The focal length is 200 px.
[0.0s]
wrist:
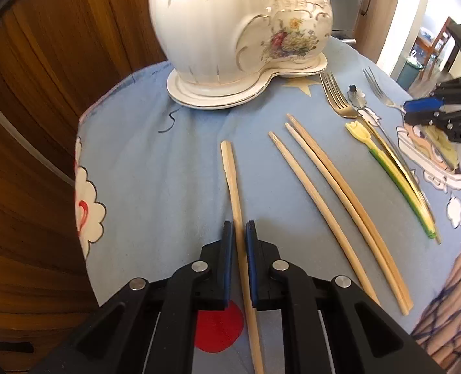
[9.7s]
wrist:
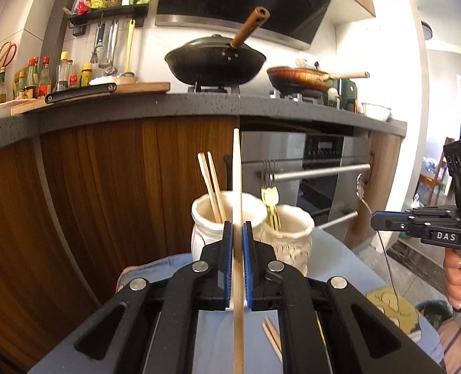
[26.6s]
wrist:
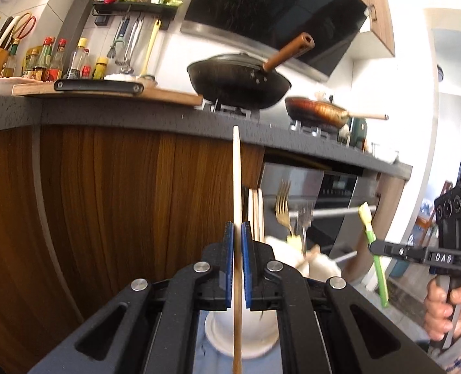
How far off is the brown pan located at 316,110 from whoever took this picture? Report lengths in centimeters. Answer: It's roughly 70.8 cm from the lens.
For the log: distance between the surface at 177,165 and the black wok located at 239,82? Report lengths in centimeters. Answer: roughly 31.2 cm
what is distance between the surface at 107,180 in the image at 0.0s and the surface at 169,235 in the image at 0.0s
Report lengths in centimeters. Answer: It's about 7.4 cm.
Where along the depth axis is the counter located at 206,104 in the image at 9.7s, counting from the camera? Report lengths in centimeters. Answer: That's 36.6 cm.
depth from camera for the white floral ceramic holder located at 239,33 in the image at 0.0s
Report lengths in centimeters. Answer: Around 9.8 cm.
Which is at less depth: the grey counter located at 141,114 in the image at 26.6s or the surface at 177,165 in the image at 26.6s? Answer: Should be the grey counter located at 141,114 in the image at 26.6s.
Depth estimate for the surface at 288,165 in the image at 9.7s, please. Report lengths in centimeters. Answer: Somewhere near 53.3 cm.
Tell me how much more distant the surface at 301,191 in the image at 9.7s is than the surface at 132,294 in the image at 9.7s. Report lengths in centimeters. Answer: Estimated 52.8 cm.
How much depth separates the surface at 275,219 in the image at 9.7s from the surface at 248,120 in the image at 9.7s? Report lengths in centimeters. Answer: Estimated 18.6 cm.
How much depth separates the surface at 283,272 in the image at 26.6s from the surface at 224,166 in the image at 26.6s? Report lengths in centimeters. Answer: It's 31.3 cm deeper.
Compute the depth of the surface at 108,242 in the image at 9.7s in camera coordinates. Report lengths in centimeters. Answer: About 41.4 cm.
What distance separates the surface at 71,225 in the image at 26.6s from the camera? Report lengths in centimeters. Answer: Somewhere near 30.5 cm.
